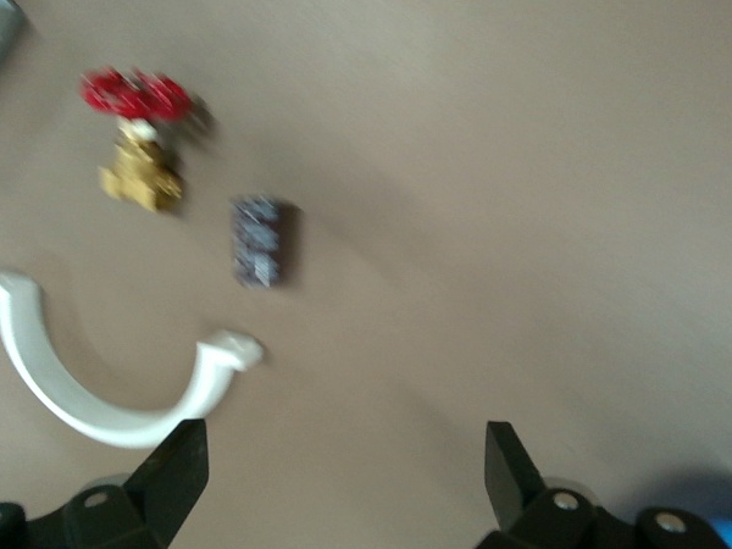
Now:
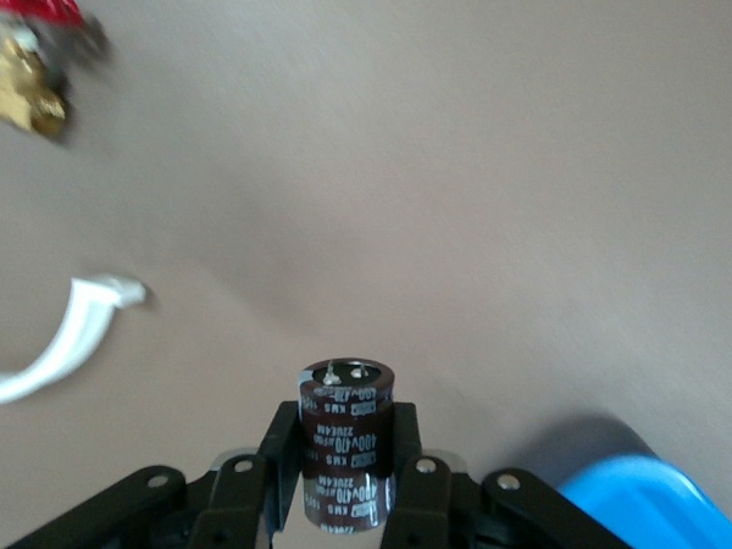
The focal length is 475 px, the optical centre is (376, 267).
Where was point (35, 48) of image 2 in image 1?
[154, 137]
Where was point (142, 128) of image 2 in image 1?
[248, 199]
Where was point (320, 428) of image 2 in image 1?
moved
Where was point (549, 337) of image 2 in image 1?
[664, 395]
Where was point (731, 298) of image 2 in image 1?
out of view
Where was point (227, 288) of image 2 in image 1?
[335, 345]
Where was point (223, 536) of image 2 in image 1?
on the gripper
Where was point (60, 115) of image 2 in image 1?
[177, 192]
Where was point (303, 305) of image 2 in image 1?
[408, 361]
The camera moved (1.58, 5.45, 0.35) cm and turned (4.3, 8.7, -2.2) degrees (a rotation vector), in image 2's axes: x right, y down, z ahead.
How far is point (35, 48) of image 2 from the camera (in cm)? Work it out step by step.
In image 1: (154, 137)
Lens distortion: small
Corrected for the turn = (154, 137) rotated by (-4.3, -8.7, 2.2) degrees = (69, 155)
Shift in y = 155 − 48 = 107 px
Pixels from centre = 155 − 267 = -112 px
Depth = (focal length × move down − pixels from centre × move ahead) / shift = (475 × 5.45 − (-112) × 0.35) / 107 = (2588.75 − (-39.2)) / 107 = 2627.95 / 107 = 24.6 cm
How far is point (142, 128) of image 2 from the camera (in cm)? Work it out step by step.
In image 1: (248, 199)
Lens distortion: small
Corrected for the turn = (248, 199) rotated by (-4.3, -8.7, 2.2) degrees = (170, 226)
Shift in y = 226 − 128 = 98 px
Pixels from centre = 226 − 267 = -41 px
Depth = (focal length × move down − pixels from centre × move ahead) / shift = (475 × 5.45 − (-41) × 0.35) / 98 = (2588.75 − (-14.35)) / 98 = 2603.1 / 98 = 26.6 cm
